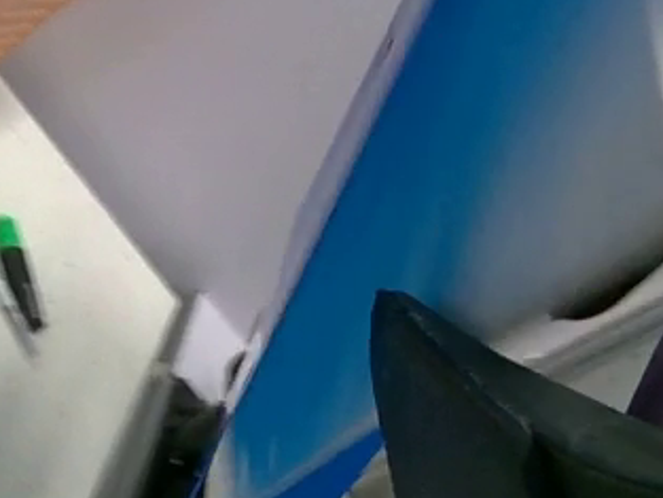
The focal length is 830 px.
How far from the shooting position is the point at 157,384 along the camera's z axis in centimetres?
78.6

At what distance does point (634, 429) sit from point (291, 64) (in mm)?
832

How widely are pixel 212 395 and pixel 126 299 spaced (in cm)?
14.1

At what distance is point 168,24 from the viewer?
0.872 m

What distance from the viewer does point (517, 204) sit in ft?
0.466

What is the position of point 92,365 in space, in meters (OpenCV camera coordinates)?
(-0.208, 0.102, 0.708)

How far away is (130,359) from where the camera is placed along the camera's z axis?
77.6 cm

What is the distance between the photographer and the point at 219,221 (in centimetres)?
95.8

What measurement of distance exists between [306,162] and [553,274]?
80.7 centimetres

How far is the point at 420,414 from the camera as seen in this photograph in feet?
0.396

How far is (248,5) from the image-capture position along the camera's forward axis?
86.6cm

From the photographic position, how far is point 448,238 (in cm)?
15.8

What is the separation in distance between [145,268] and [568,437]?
0.856 m

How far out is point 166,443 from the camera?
72.3 centimetres

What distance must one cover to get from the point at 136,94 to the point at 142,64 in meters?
0.034

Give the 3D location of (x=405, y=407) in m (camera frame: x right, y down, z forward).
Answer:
(0.011, 0.024, 0.129)

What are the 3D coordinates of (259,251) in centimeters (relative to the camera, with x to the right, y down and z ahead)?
(-8.5, 0.2, 97.4)
